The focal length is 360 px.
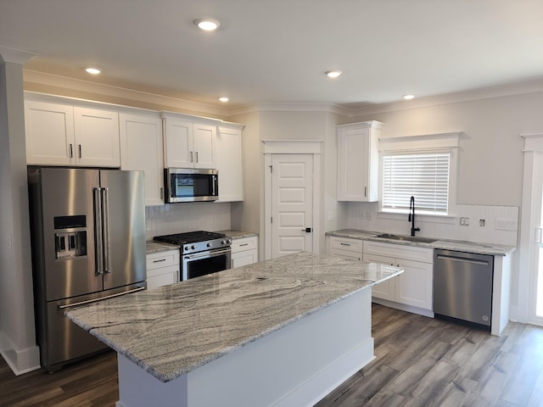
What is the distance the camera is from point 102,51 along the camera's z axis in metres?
2.90

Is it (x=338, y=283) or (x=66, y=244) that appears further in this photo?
(x=66, y=244)

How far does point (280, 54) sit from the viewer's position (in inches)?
117

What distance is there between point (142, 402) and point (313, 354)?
1143 millimetres

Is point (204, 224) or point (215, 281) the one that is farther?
point (204, 224)

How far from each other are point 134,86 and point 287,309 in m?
3.15

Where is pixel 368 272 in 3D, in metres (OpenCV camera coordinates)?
(0.78, 0.56, 2.89)

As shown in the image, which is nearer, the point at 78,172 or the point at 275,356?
the point at 275,356

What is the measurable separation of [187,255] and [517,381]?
3.31m

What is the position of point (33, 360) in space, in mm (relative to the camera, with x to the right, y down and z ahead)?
(-2078, 1374, 3125)

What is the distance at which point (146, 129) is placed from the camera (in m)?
4.07

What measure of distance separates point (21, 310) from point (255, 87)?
313cm

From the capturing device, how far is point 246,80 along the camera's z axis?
3.77 meters

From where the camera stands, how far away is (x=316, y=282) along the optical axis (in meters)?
2.62

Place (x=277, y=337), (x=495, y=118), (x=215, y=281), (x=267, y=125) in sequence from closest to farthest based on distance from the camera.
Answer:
(x=277, y=337) < (x=215, y=281) < (x=495, y=118) < (x=267, y=125)

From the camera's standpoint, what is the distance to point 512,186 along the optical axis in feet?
13.3

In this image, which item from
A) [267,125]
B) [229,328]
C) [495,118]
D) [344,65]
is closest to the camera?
[229,328]

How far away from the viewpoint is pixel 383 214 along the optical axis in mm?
5121

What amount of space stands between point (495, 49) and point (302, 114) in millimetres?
2473

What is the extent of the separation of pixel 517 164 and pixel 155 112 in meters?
4.15

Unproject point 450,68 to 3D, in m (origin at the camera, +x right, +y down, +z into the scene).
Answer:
(1.67, -1.27, 3.36)

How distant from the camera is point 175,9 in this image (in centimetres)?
218

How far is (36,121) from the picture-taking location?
10.6 ft
